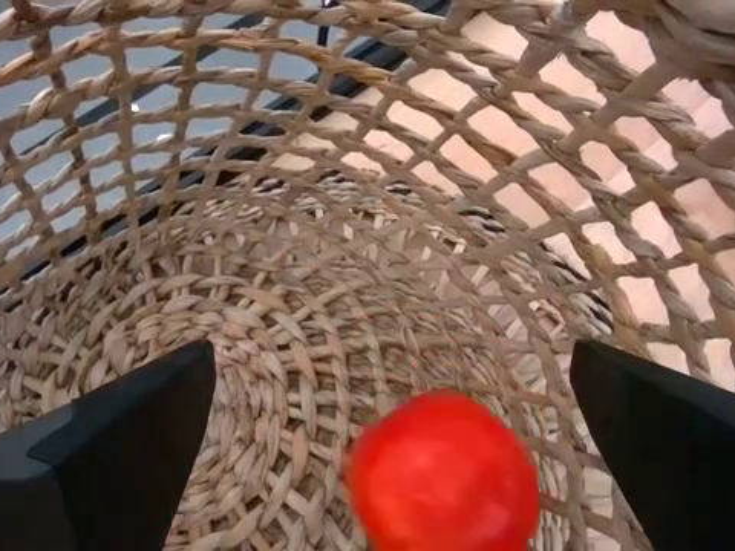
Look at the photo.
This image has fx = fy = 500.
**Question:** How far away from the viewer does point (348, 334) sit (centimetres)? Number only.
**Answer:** 27.7

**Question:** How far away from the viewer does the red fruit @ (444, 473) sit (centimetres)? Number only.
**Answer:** 17.5

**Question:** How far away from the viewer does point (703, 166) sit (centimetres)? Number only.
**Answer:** 12.3

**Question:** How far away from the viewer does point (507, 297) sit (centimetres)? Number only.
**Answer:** 22.8

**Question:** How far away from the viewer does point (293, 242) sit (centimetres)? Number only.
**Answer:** 29.0

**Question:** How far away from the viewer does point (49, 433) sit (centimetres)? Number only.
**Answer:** 6.3

